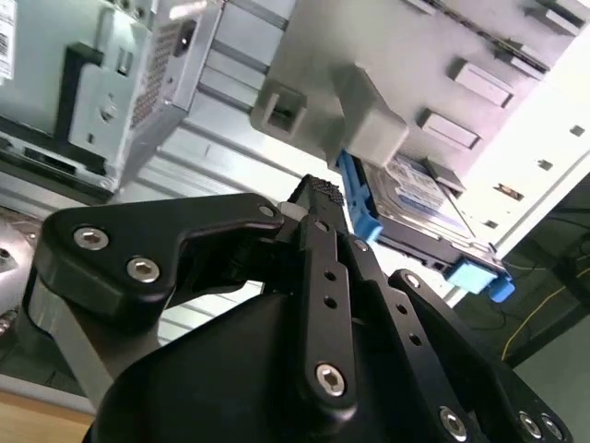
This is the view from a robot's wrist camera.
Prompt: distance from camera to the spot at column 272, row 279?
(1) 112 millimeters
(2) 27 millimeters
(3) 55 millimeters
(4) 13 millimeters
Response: (1) 112 millimeters

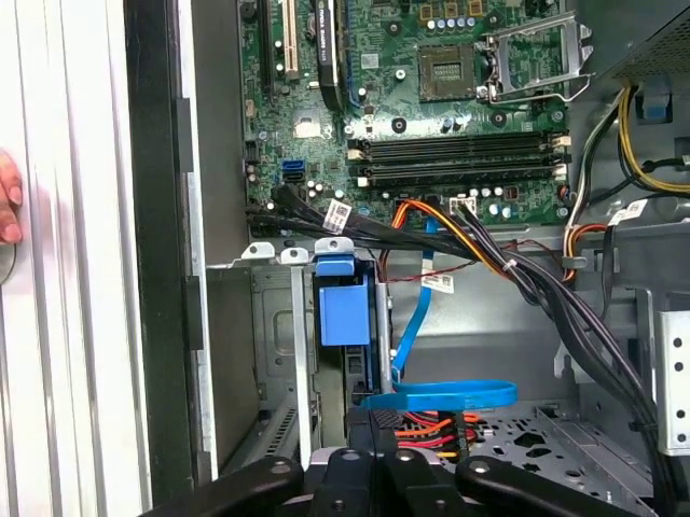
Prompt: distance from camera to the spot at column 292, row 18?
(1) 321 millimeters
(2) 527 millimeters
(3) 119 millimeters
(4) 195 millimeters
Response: (1) 321 millimeters

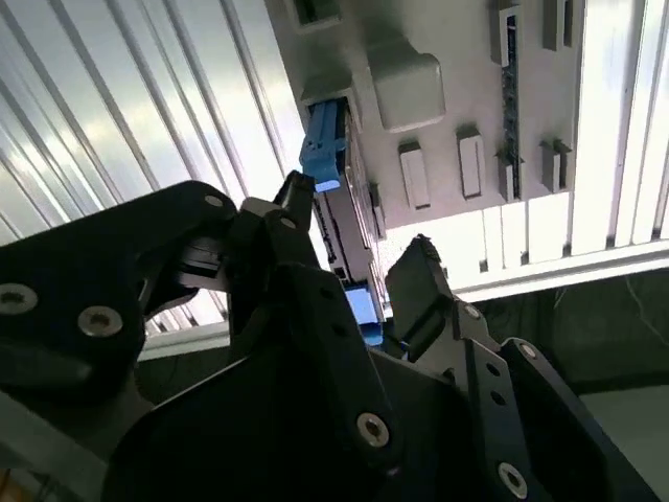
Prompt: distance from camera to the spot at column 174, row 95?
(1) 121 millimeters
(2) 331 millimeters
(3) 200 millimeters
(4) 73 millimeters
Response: (2) 331 millimeters

